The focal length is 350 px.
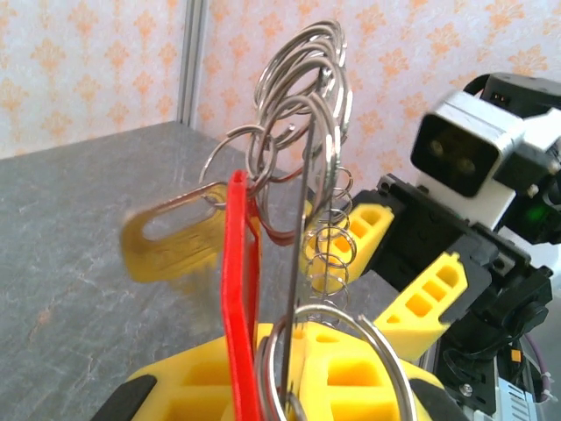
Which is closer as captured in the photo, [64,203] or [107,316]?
[107,316]

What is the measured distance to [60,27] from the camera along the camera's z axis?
1.951ft

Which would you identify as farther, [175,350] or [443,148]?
[175,350]

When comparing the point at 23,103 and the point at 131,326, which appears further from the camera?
the point at 23,103

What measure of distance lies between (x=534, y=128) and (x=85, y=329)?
41.6cm

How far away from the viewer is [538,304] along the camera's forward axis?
38.8cm

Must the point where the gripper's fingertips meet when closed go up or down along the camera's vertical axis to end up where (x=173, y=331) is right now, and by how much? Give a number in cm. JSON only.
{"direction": "down", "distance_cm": 10.0}

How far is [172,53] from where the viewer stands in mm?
835

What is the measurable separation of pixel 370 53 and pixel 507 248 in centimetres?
60.1

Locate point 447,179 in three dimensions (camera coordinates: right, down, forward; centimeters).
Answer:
(9.3, -1.7, 18.5)

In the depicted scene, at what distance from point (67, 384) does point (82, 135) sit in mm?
558

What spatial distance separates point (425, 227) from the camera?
210mm

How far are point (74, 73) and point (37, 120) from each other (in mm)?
113

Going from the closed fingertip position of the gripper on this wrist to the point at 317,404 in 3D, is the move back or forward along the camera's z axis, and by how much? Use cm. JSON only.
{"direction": "back", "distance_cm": 3.7}

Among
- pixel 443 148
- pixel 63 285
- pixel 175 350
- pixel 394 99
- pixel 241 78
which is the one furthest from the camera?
pixel 241 78

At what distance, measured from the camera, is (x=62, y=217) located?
0.499 m

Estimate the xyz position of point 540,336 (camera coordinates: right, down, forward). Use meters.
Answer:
(0.413, 0.196, 0.534)

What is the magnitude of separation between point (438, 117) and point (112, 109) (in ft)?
2.480

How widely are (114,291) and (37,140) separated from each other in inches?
16.09

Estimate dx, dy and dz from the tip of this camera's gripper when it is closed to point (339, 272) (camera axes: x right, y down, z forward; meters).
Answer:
(0.033, -0.002, 0.091)

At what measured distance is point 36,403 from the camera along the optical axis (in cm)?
29.5

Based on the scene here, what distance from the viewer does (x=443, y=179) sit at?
18.7cm

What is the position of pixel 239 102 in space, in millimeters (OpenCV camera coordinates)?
(-92, -276, 872)

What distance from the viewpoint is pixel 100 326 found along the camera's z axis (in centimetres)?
36.9

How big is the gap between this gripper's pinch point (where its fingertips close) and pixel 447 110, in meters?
0.138

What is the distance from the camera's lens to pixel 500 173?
169mm

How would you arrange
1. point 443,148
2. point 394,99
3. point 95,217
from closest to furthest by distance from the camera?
point 443,148, point 95,217, point 394,99
